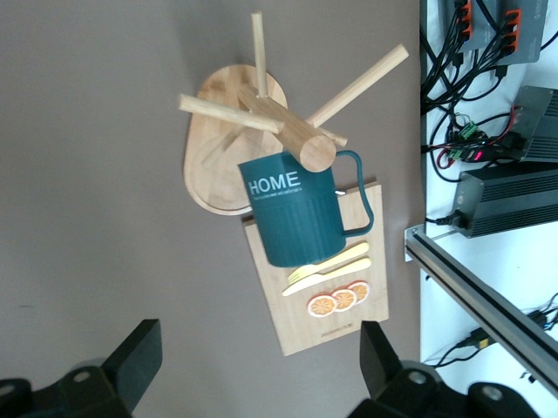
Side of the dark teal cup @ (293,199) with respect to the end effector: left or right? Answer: right
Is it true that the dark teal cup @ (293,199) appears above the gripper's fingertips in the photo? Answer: yes
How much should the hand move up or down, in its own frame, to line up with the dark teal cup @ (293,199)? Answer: 6.3 centimetres up
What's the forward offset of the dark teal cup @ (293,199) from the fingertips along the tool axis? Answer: 11.1 centimetres
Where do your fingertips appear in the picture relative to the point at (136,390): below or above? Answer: above
